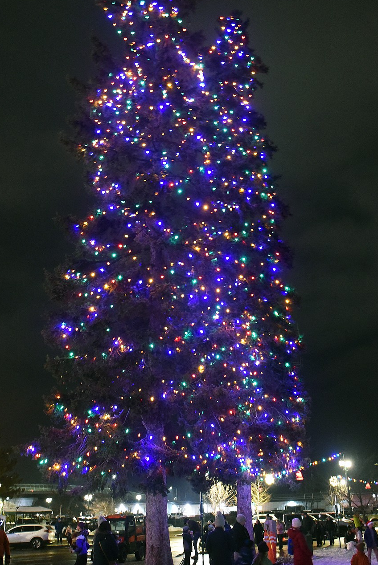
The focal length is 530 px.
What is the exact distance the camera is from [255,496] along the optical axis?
48.9 m

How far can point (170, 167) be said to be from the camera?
1950cm

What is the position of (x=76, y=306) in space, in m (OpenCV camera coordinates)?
(-3.95, 0.84, 18.54)

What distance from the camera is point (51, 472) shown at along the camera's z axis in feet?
55.6

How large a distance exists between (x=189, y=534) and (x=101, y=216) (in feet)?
41.8

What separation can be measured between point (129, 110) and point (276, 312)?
9.55 m

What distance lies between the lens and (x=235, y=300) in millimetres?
18560

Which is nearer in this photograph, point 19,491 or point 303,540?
point 303,540

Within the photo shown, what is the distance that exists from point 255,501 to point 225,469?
1405 inches

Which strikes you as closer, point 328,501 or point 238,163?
point 238,163

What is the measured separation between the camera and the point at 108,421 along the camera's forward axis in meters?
15.9

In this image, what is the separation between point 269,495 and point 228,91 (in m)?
47.9

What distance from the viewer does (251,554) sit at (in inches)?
461

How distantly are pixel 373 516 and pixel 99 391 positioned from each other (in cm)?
3311

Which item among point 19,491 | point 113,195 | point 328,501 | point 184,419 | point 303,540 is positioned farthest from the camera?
point 328,501

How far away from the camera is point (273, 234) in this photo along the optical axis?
2235cm

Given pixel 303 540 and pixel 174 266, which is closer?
pixel 303 540

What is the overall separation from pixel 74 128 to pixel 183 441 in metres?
12.6

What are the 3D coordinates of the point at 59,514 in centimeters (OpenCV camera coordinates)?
(-1837, 3295, 7291)

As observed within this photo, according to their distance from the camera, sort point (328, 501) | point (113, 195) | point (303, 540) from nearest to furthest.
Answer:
point (303, 540) → point (113, 195) → point (328, 501)

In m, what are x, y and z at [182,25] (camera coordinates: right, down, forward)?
(-0.24, -10.43, 22.02)

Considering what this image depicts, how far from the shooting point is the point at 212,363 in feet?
55.2

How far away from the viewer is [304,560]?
458 inches
